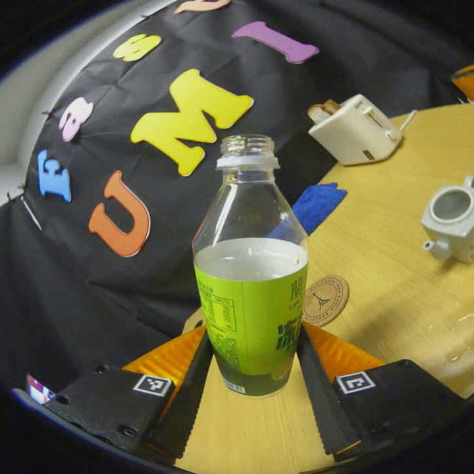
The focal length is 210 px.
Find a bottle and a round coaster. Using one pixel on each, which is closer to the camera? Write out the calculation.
Bottle: at (249, 241), depth ≈ 8.6 cm
Round coaster: at (326, 298), depth ≈ 28.4 cm
Compare the depths: 8.6 < 28.4
Answer: bottle
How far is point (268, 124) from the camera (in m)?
0.496
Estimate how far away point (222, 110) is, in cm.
47.9
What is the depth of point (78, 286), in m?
0.650
